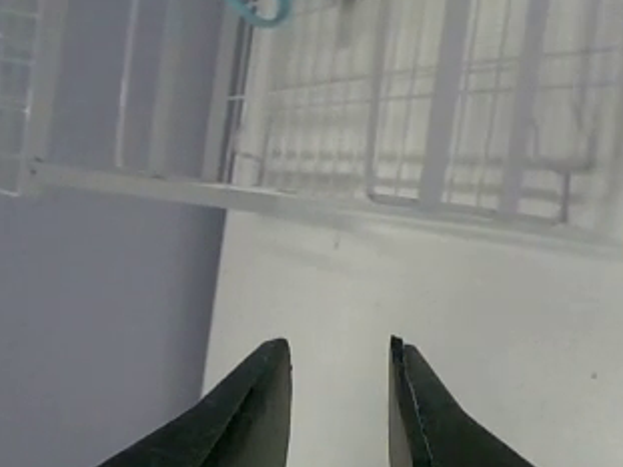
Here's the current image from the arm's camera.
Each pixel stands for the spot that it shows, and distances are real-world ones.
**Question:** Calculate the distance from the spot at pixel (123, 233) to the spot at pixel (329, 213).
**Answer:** 0.266 m

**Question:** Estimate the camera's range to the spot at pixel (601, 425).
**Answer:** 0.407 m

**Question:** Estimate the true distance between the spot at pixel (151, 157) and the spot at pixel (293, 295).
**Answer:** 0.191 m

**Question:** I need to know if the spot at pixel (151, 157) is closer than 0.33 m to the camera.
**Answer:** no

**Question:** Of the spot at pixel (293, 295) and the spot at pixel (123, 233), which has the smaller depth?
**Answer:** the spot at pixel (293, 295)

